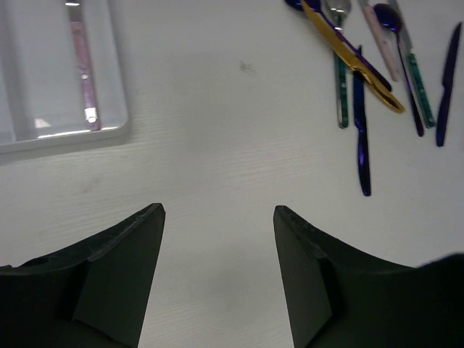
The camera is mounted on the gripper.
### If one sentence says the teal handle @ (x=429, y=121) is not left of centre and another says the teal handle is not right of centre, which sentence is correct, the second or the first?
The first.

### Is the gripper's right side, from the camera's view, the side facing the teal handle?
Yes.

